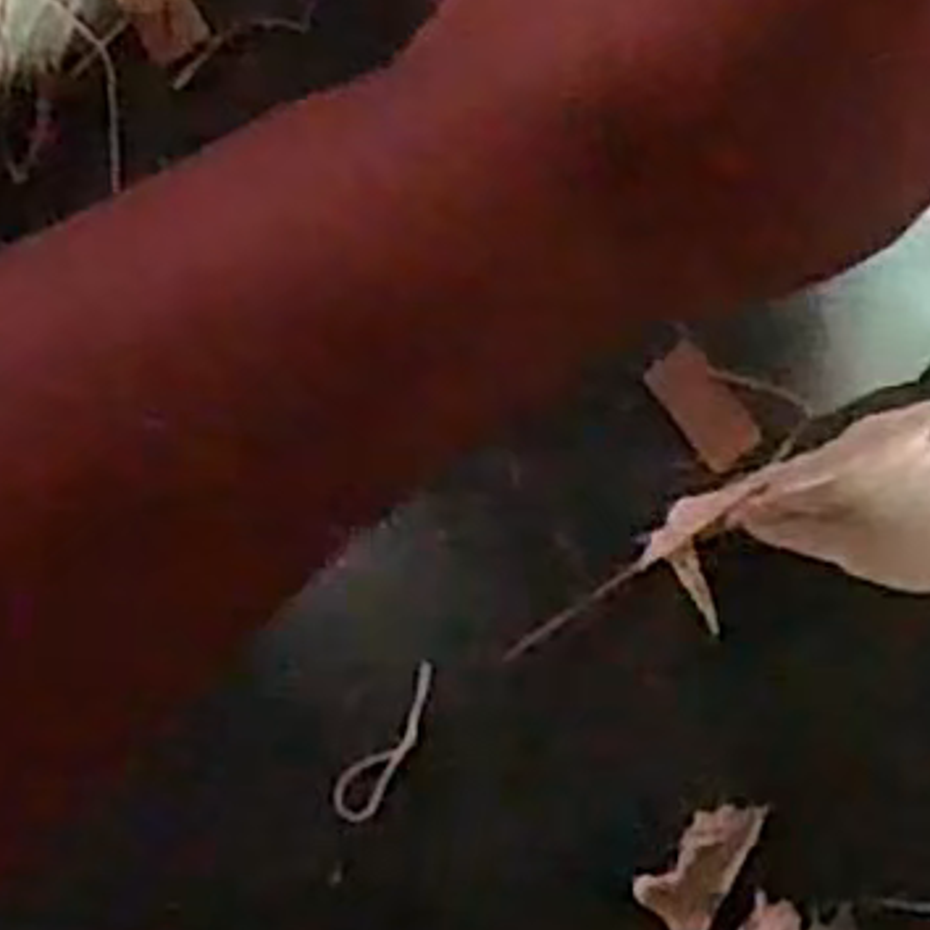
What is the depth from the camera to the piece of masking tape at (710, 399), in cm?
48.2
